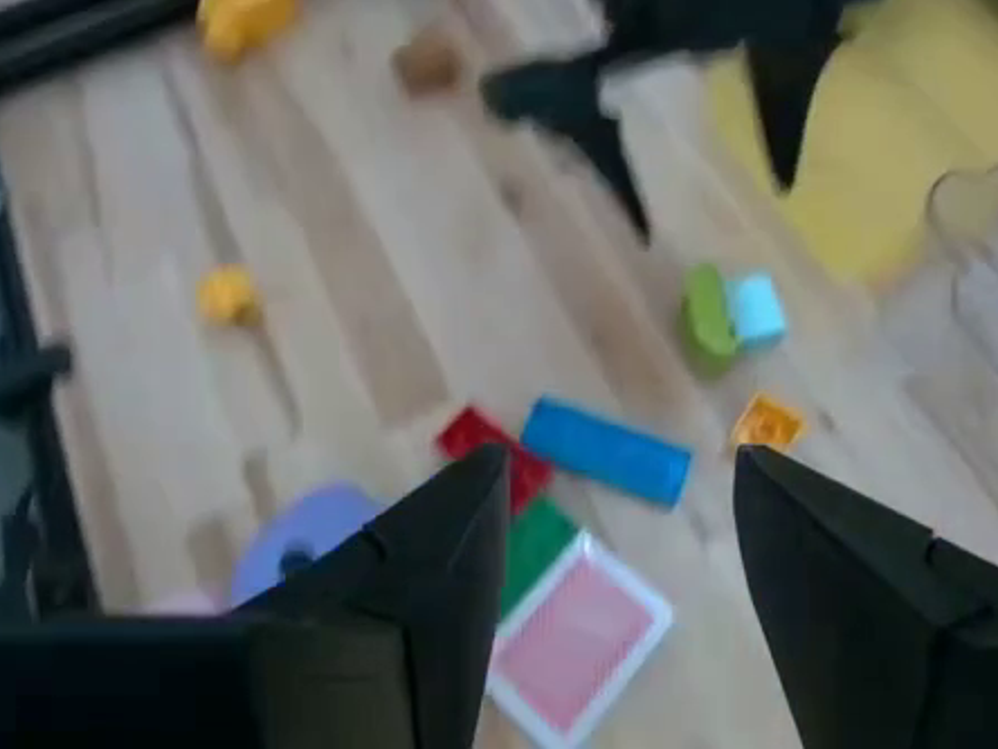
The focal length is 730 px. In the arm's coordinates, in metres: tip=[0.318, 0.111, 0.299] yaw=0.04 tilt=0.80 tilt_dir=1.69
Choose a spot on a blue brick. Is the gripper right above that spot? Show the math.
Blue brick: pixel (572, 437)
Going straight down, the gripper lands at: (624, 626)
Error right in the image ≈ -0.027 m
Error up in the image ≈ 0.104 m
Image right, in the arm's axes = (cos(yaw), sin(yaw)) = (cos(0.04), sin(0.04)) = (0.999, 0.040)
Image up, in the arm's axes = (-sin(yaw), cos(yaw)) = (-0.040, 0.999)
Move = error right × image right + error up × image up = -0.027 × (0.999, 0.040) + 0.104 × (-0.040, 0.999) = (-0.031, 0.103) m
Goal = tip + move = (0.318, 0.111) + (-0.031, 0.103) = (0.287, 0.214) m
Length of the move = √((-0.031)² + 0.103²) = 0.108 m
Lined up (within 0.02 m)? 0.108 ≥ 0.02, so no
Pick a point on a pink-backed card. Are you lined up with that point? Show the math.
Pink-backed card: pixel (578, 637)
Going straight down, the gripper lands at: (624, 626)
Error right in the image ≈ -0.024 m
Error up in the image ≈ -0.005 m
Image right, in the arm's axes = (cos(yaw), sin(yaw)) = (cos(0.04), sin(0.04)) = (0.999, 0.040)
Image up, in the arm's axes = (-sin(yaw), cos(yaw)) = (-0.040, 0.999)
Move = error right × image right + error up × image up = -0.024 × (0.999, 0.040) + (-0.005) × (-0.040, 0.999) = (-0.024, -0.006) m
Goal = tip + move = (0.318, 0.111) + (-0.024, -0.006) = (0.294, 0.105) m
Length of the move = √((-0.024)² + (-0.006)²) = 0.025 m
Lined up (within 0.02 m)? 0.025 ≥ 0.02, so no
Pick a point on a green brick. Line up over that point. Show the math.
Green brick: pixel (542, 531)
Going straight down, the gripper lands at: (624, 626)
Error right in the image ≈ -0.043 m
Error up in the image ≈ 0.049 m
Image right, in the arm's axes = (cos(yaw), sin(yaw)) = (cos(0.04), sin(0.04)) = (0.999, 0.040)
Image up, in the arm's axes = (-sin(yaw), cos(yaw)) = (-0.040, 0.999)
Move = error right × image right + error up × image up = -0.043 × (0.999, 0.040) + 0.049 × (-0.040, 0.999) = (-0.045, 0.047) m
Goal = tip + move = (0.318, 0.111) + (-0.045, 0.047) = (0.273, 0.158) m
Length of the move = √((-0.045)² + 0.047²) = 0.065 m
Lined up already (within 0.02 m)? 0.065 ≥ 0.02, so no
